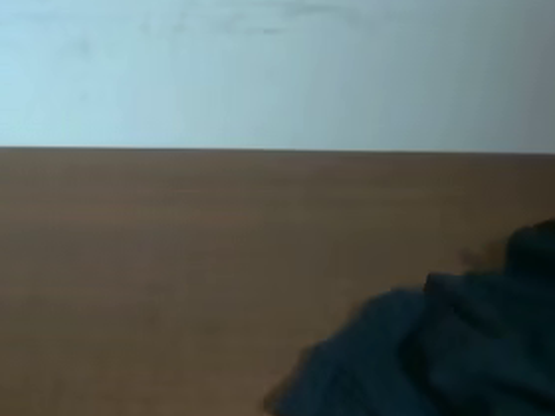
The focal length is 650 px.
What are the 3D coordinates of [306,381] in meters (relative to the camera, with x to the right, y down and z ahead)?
(0.014, 0.092, 0.351)

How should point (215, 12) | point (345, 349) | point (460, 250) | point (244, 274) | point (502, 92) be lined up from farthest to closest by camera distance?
1. point (502, 92)
2. point (215, 12)
3. point (460, 250)
4. point (244, 274)
5. point (345, 349)

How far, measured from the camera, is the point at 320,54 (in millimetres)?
601

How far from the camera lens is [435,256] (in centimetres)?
49.1

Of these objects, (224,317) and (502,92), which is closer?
(224,317)

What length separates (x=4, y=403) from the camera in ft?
1.02

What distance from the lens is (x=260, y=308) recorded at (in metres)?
0.41

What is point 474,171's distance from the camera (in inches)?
24.79

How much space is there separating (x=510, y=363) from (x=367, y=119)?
1.111ft

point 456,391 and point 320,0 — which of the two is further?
point 320,0

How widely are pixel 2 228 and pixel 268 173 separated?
9.45 inches

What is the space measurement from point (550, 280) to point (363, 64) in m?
0.27

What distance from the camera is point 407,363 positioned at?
37.0cm

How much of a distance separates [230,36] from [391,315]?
0.985ft

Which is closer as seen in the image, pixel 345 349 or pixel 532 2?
pixel 345 349

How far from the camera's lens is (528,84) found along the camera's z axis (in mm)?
643

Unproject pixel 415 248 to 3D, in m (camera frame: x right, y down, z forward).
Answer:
(0.095, 0.030, 0.497)

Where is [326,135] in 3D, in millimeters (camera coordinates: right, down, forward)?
(43, -69, 640)

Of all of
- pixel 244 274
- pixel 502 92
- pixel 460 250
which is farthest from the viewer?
pixel 502 92

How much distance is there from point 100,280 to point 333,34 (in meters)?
0.32

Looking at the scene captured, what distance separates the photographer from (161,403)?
32.9 cm

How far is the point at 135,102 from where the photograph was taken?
0.60 meters

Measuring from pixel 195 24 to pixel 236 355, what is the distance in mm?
323
